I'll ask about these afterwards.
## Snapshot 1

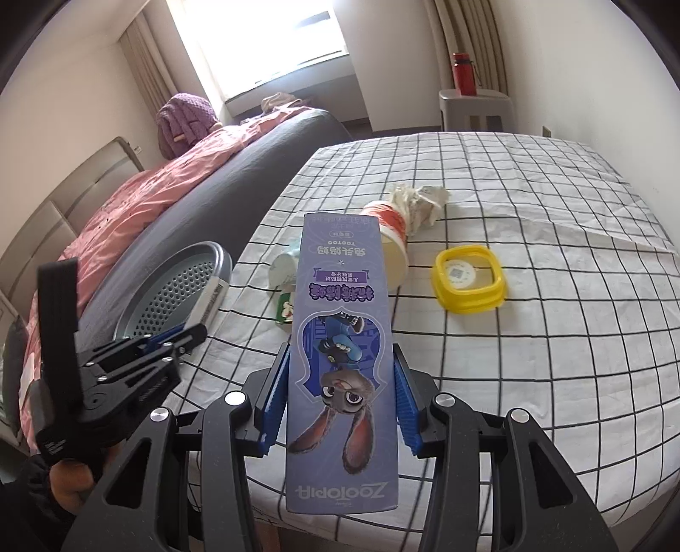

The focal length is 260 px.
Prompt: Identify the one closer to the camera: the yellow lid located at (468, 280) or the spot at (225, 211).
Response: yellow lid located at (468, 280)

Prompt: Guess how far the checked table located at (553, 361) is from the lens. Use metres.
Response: 0.148

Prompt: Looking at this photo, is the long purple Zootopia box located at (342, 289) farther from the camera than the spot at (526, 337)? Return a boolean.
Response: False

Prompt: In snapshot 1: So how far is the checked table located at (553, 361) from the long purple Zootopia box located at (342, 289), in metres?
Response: 0.179

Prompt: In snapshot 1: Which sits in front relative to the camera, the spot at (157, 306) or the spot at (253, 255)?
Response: spot at (253, 255)

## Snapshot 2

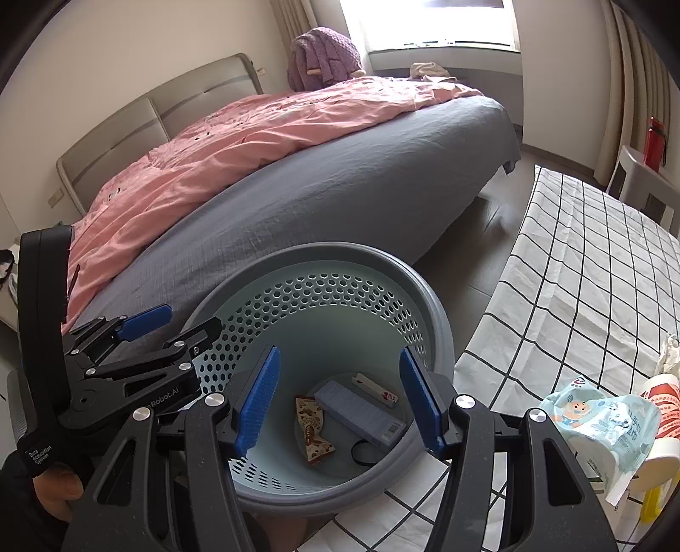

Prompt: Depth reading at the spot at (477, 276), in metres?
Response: 0.797

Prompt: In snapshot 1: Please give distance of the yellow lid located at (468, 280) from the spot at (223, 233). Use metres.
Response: 0.577

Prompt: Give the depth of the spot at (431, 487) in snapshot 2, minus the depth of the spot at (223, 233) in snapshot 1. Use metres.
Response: -0.482

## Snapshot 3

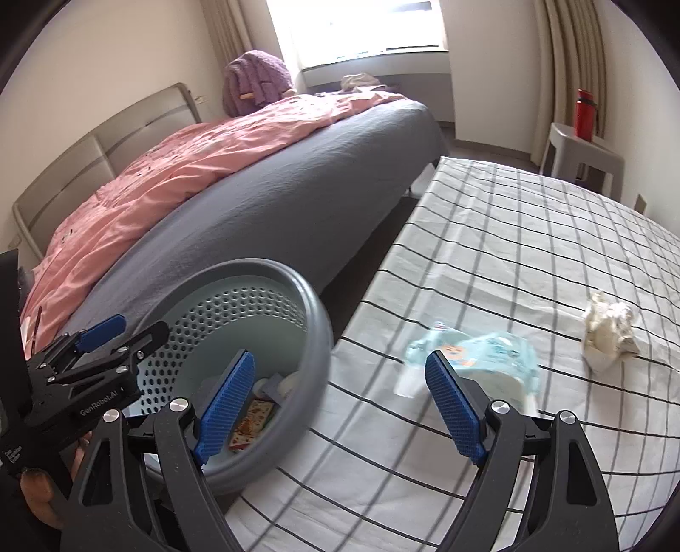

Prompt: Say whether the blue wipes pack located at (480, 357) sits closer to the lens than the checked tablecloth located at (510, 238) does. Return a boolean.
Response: True

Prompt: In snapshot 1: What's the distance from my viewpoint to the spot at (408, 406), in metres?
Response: 0.078

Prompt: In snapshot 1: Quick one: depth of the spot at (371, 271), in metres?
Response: 0.125

